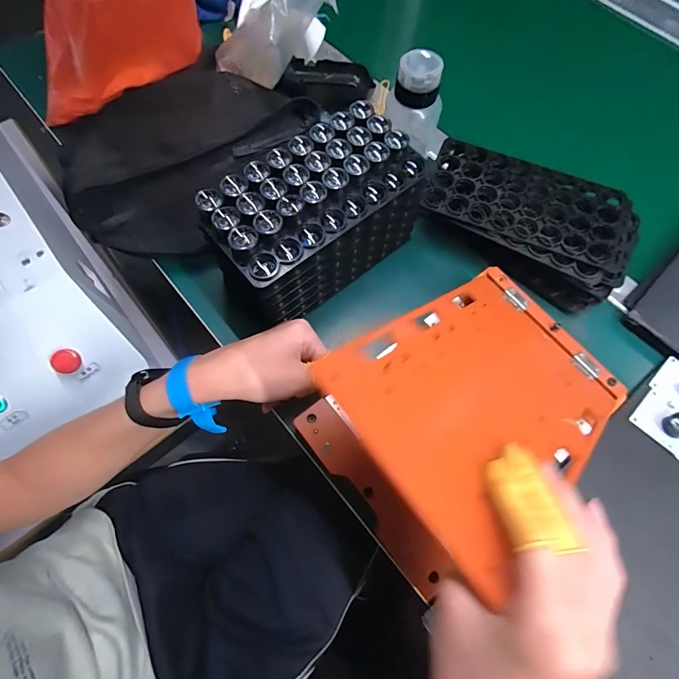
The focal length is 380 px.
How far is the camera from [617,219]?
0.376m

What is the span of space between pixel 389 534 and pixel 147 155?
1.507 ft

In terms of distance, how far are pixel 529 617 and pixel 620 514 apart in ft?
0.751

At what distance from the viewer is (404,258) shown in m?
0.428

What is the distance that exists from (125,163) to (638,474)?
60.2 cm

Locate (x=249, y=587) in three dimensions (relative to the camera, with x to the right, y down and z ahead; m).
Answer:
(-0.098, 0.271, 0.411)

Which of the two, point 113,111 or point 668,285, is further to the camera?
point 113,111

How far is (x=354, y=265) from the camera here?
0.391 metres

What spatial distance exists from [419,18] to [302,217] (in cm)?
73.9

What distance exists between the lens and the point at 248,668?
0.374 m

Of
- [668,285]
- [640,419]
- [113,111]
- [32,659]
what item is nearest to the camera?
[32,659]

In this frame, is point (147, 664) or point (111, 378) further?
point (111, 378)

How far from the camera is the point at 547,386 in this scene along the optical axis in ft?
0.997

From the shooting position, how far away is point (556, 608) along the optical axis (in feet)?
0.560

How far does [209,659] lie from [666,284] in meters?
0.605

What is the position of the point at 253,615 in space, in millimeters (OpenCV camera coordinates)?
(-91, 289, 395)

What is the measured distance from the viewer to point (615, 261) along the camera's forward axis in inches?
14.64

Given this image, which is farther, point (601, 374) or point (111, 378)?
point (111, 378)

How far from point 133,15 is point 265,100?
0.553 ft

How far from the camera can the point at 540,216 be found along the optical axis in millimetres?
377

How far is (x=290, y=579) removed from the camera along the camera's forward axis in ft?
1.359

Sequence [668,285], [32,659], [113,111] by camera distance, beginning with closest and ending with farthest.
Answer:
[32,659], [668,285], [113,111]

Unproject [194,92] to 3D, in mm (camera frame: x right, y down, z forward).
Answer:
(-167, -285, 435)
